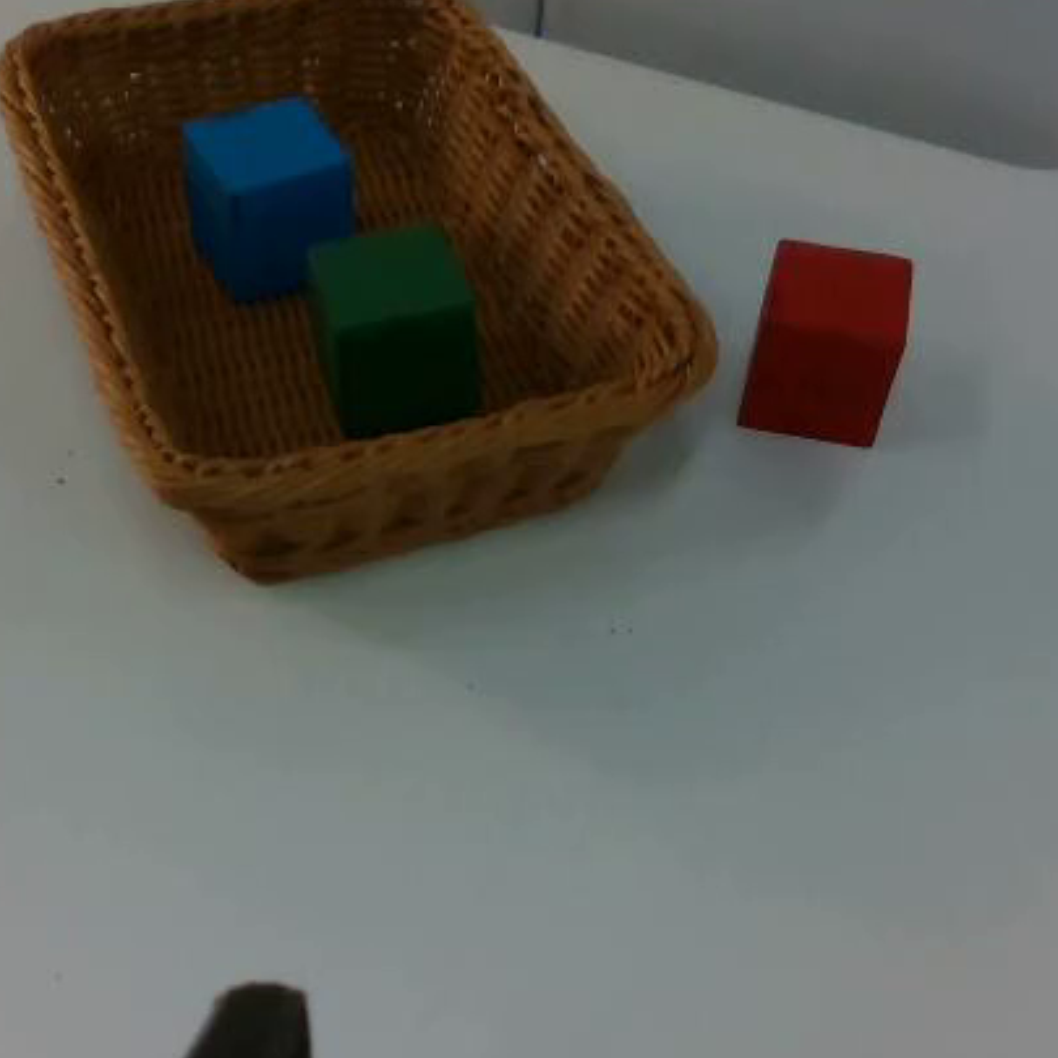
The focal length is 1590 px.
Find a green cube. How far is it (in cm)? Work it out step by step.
Position in the image: (390, 288)
Opposite edges: (320, 345), (474, 315)
Size in pixels = √((474 - 320)² + (345 - 315)²) = 157 px
Real size ≈ 5.2 cm
Distance = focal length · real size / size in pixels = 1590 · 5.2 / 157 = 52.7 cm
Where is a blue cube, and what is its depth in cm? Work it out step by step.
Position in the image: (267, 176)
Opposite edges: (254, 108), (290, 290)
Size in pixels = √((290 - 254)² + (290 - 108)²) = 186 px
Real size ≈ 6.7 cm
Distance = focal length · real size / size in pixels = 1590 · 6.7 / 186 = 57.3 cm
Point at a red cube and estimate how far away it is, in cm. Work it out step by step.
Position in the image: (837, 301)
Opposite edges: (811, 437), (848, 250)
Size in pixels = √((848 - 811)² + (437 - 250)²) = 191 px
Real size ≈ 6.6 cm
Distance = focal length · real size / size in pixels = 1590 · 6.6 / 191 = 54.9 cm
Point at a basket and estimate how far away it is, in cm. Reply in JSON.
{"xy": [599, 340], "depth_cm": 56.2}
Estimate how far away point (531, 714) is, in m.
0.497
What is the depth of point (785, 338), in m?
0.551
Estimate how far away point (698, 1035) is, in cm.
42.5
